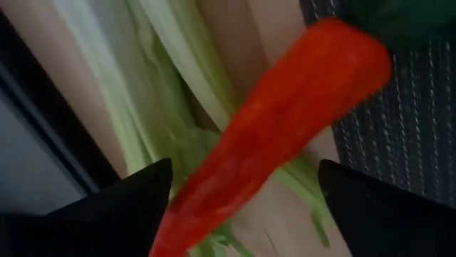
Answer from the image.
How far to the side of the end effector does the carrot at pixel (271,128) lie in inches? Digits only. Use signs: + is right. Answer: 0.2
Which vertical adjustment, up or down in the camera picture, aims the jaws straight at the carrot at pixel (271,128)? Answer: up
